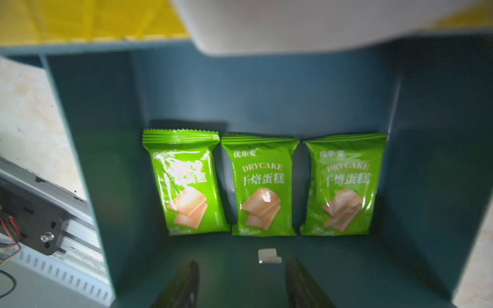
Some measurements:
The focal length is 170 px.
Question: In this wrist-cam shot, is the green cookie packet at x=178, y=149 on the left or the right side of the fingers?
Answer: Left.

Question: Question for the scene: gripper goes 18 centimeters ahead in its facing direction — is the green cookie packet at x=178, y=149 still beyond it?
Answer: No.

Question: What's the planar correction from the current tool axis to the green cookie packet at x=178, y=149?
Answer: 7.0 centimeters to the left, then 2.1 centimeters up.

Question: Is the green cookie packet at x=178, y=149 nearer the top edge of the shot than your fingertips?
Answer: Yes.

